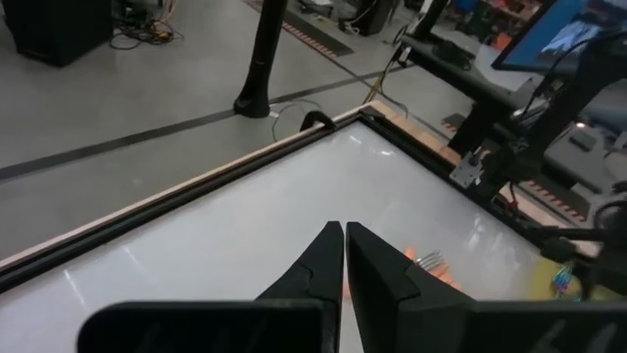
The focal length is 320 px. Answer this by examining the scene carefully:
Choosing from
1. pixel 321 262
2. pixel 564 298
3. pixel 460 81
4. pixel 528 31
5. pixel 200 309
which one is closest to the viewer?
pixel 200 309

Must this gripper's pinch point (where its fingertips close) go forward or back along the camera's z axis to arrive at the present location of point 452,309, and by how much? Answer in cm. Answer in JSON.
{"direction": "back", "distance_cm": 6.9}

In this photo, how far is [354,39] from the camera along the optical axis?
4352mm

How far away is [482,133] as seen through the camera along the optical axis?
1107 millimetres

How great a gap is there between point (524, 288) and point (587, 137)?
3.478 ft

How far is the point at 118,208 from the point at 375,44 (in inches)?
160.25

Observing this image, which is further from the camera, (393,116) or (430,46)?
(430,46)

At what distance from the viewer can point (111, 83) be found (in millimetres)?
2039

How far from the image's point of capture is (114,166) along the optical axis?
5.171 ft

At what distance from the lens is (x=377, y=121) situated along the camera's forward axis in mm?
913

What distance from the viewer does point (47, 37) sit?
6.082ft

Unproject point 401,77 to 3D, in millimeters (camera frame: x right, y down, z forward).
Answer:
(1034, -1239, 3862)

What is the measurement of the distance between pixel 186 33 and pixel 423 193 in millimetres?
2920

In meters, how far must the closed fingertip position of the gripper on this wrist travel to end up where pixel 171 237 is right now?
0.416

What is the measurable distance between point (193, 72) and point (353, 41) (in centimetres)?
254.0

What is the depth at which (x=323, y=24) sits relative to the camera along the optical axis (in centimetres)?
442.4

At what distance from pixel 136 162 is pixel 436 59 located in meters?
1.497

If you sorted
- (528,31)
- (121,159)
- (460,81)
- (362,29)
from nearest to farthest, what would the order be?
(528,31)
(460,81)
(121,159)
(362,29)

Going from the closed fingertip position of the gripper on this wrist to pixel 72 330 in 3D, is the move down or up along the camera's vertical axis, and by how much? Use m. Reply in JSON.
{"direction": "down", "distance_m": 0.146}

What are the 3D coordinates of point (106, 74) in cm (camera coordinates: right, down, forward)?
(-140.0, -70.4, 209.6)

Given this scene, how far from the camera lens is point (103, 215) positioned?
1365mm

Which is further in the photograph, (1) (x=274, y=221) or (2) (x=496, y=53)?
(2) (x=496, y=53)

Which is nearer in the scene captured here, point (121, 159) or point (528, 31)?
point (528, 31)

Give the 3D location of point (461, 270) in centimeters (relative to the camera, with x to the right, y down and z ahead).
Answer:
(27.2, 16.9, 59.0)

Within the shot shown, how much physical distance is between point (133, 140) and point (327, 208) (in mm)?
1573

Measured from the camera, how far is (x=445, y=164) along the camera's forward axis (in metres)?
0.855

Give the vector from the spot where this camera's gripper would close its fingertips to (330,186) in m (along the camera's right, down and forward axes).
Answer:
(0.019, -0.005, 0.535)
